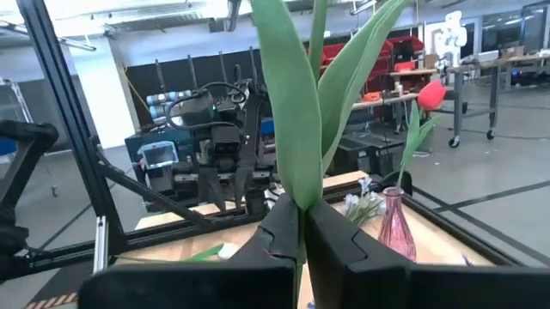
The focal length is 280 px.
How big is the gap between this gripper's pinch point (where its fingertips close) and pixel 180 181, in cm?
42.1

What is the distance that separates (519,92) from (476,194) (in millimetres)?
4052

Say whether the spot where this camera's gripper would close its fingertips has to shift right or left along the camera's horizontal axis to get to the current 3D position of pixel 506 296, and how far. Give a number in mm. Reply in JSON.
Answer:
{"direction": "right", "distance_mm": 19}

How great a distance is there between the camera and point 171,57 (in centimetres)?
471.2

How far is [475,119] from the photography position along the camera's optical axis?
4.35m

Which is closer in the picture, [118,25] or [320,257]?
[320,257]

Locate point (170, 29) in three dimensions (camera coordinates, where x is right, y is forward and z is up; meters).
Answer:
(-1.814, 4.661, 2.153)

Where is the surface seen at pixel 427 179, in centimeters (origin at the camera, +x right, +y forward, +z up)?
(158.7, 289.8, -25.1)

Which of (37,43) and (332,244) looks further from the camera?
(37,43)

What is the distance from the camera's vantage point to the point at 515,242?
177.5 cm

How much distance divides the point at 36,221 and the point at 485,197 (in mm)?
4840

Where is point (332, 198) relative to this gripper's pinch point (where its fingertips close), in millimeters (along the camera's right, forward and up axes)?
(145, 673, -103)

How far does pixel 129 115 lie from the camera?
4865 millimetres

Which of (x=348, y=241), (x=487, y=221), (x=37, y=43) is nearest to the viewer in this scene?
(x=348, y=241)

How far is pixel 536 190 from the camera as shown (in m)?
2.34

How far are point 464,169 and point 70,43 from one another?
19.996 ft

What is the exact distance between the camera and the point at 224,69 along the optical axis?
465.7 cm

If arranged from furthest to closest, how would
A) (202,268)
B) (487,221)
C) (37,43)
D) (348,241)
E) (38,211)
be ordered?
(38,211), (487,221), (37,43), (348,241), (202,268)

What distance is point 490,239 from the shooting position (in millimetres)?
1847

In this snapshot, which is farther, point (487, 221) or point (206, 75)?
point (206, 75)

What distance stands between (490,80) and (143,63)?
5632 millimetres

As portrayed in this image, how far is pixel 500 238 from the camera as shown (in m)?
1.84

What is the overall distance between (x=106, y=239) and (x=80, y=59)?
5.34m

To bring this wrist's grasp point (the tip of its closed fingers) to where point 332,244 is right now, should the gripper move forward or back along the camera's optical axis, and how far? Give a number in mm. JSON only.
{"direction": "back", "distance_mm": 42}

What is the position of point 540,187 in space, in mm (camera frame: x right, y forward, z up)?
(2289, 2373, -274)

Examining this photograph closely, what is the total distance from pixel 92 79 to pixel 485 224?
18.952ft

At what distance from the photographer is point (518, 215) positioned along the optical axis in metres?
2.04
